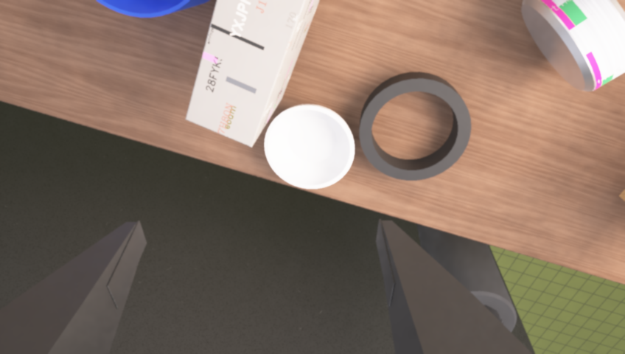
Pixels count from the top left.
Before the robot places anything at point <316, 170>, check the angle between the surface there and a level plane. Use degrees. 44°
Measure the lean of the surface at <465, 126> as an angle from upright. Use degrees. 90°
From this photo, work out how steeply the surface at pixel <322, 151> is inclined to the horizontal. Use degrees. 0°
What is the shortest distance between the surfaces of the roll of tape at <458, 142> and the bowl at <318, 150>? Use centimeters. 0.6 centimeters
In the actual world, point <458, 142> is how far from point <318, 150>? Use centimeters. 13.3 centimeters
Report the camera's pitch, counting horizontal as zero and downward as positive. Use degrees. 61°
